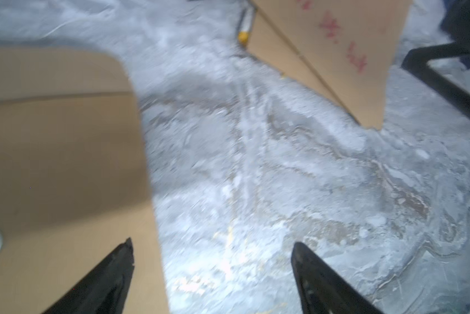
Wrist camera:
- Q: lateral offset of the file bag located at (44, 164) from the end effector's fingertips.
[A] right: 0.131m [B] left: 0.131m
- B
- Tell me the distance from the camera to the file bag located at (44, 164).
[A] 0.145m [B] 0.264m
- A
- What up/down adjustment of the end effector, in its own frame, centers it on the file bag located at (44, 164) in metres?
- up: 0.012m
